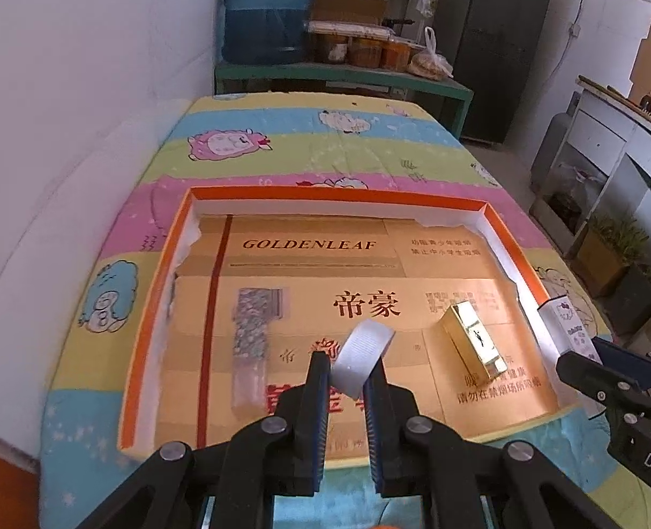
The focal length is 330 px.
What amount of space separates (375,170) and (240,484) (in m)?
0.39

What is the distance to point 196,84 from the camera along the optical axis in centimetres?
60.8

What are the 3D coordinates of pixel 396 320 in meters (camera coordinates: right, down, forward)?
(0.051, 0.040, 0.230)

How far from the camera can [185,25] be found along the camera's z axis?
1.481 feet

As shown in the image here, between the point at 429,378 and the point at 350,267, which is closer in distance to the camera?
the point at 429,378

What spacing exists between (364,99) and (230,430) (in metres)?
0.67

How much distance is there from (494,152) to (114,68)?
7.374 ft

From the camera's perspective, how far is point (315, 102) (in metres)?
0.59

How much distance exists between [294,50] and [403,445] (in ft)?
3.30

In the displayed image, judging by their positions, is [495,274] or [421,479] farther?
[495,274]

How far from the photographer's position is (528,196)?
155.1cm

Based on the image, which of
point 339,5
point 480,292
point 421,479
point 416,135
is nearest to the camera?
point 421,479

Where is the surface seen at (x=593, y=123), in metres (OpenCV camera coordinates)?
(1.087, -0.601, 0.925)

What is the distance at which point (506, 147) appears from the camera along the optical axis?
2.06 metres

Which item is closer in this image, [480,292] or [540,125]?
[480,292]

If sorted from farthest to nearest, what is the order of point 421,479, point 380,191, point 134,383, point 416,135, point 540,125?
point 540,125 → point 416,135 → point 380,191 → point 134,383 → point 421,479

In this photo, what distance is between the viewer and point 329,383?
0.11m

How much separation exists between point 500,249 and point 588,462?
0.706 ft

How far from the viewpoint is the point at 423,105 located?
203.4 centimetres

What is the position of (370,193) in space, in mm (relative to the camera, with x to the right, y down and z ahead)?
(42, -66, 302)

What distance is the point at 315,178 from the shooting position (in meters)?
0.37

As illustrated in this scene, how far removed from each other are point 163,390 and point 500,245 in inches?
12.26

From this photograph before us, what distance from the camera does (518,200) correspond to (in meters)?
1.50
